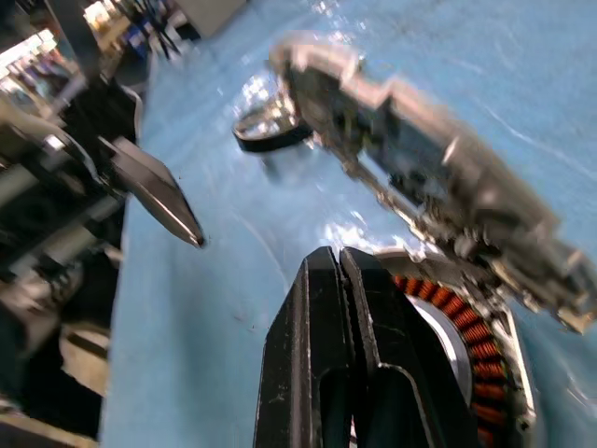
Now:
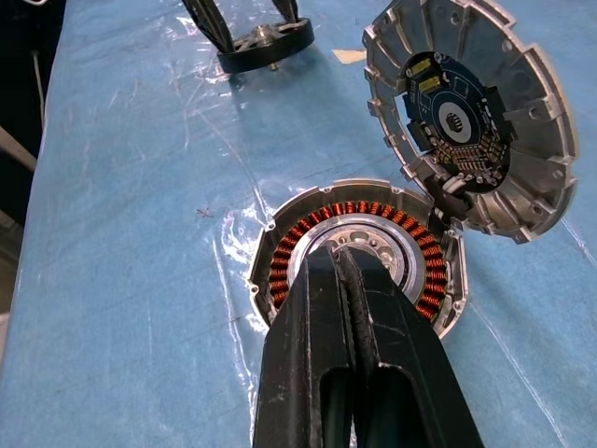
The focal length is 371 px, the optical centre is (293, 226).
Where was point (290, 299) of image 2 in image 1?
on the gripper
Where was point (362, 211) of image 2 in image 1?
hidden
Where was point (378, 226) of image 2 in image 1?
hidden
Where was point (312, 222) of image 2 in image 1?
hidden
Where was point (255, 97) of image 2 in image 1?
[278, 177]
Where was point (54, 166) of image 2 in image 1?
[125, 296]
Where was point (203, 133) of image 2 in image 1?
[237, 230]
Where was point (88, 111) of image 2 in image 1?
[149, 235]
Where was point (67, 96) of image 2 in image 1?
[135, 225]
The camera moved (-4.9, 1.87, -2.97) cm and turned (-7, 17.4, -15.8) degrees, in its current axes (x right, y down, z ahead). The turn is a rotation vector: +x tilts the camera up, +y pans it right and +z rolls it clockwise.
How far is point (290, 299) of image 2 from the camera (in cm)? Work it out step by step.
Same point in image 1: it moves with the camera, so can't triangulate
Depth by eye: about 7.6 cm
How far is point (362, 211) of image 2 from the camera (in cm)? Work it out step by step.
Same point in image 1: hidden, so can't triangulate
Depth by eye: about 17.6 cm
